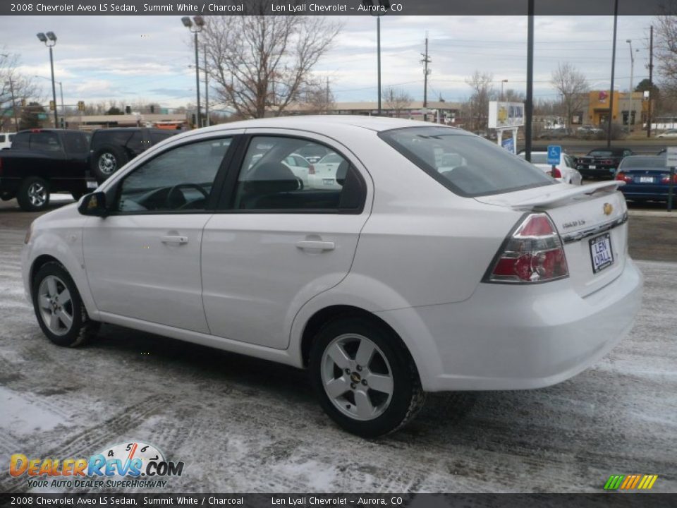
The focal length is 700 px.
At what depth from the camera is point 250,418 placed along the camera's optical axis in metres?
4.16

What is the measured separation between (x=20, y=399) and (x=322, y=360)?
2023 millimetres

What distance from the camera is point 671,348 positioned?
17.3 ft

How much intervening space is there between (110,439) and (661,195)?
54.0 feet

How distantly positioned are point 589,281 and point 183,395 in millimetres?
2583

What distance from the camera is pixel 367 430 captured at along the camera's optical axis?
3.79 m

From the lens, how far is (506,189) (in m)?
3.94

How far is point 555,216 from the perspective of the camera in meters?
3.45

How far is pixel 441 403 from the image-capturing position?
14.4 ft

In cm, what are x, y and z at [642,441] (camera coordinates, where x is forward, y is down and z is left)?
(375, 100, -162)

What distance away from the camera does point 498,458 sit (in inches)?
142

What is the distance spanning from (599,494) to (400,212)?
5.35 ft

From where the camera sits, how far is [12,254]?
34.6ft

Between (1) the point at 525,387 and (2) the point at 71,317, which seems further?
(2) the point at 71,317

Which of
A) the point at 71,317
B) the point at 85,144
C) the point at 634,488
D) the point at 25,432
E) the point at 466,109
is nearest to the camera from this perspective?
the point at 634,488

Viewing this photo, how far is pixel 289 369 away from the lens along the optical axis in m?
5.10

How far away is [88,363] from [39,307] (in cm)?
84

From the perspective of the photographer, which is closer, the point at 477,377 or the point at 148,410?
the point at 477,377

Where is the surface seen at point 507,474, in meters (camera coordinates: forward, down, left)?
(3.44, 1.07, -0.82)

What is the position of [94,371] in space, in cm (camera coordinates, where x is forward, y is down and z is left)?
(502, 84, 174)

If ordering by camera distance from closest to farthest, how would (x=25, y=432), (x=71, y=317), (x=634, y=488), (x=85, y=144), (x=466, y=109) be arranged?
(x=634, y=488), (x=25, y=432), (x=71, y=317), (x=85, y=144), (x=466, y=109)

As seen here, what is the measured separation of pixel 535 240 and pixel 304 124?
1.64 m

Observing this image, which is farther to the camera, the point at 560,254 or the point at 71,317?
the point at 71,317
